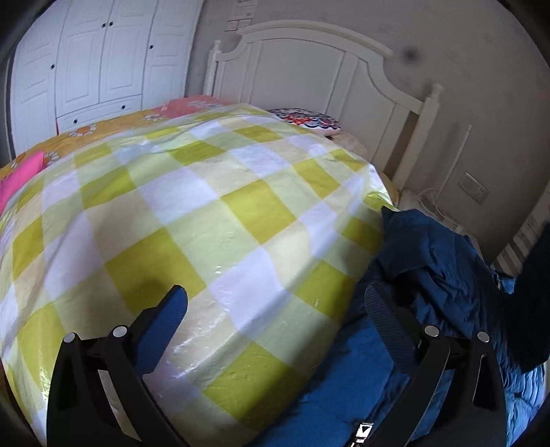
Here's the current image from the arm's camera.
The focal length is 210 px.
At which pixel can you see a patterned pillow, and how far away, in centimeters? (306, 120), 76.5 centimetres
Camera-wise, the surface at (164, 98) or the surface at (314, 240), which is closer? the surface at (314, 240)
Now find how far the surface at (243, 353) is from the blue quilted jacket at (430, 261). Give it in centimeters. 19.3 centimetres
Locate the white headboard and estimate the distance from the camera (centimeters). (310, 69), 91.1 centimetres
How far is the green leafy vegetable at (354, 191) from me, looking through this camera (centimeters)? not in frame
